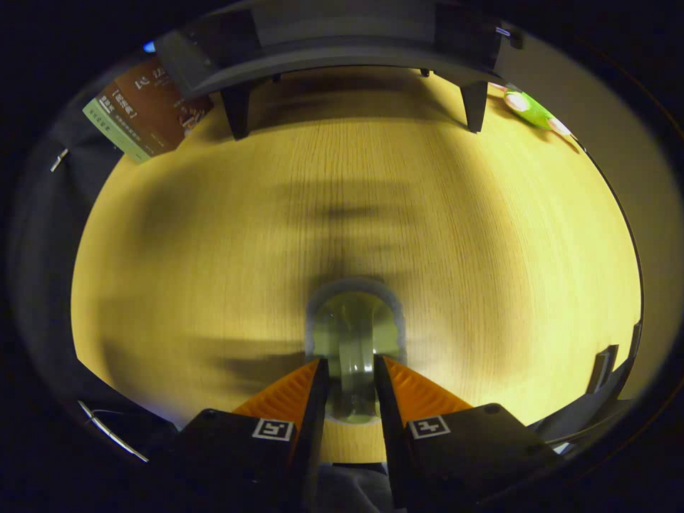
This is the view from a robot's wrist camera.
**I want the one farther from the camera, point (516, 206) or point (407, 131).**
point (407, 131)

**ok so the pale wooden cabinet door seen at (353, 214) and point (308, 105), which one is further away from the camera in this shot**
point (308, 105)

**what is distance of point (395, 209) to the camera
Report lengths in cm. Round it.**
approximately 18 centimetres

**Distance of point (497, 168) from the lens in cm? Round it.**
approximately 19 centimetres

